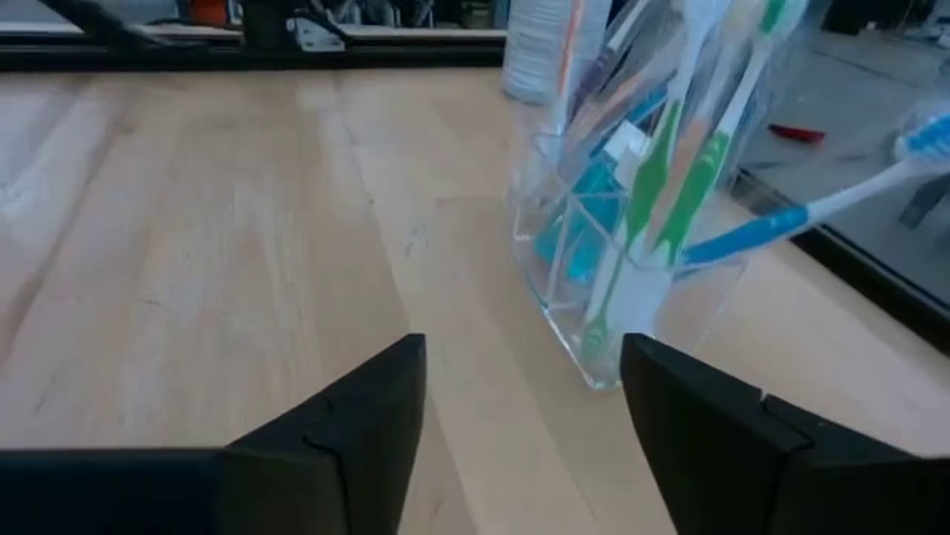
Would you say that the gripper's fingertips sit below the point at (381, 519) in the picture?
No

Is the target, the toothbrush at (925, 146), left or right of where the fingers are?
Right

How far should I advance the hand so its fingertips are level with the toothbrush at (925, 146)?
2.2 inches

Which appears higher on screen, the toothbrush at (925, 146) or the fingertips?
The toothbrush at (925, 146)

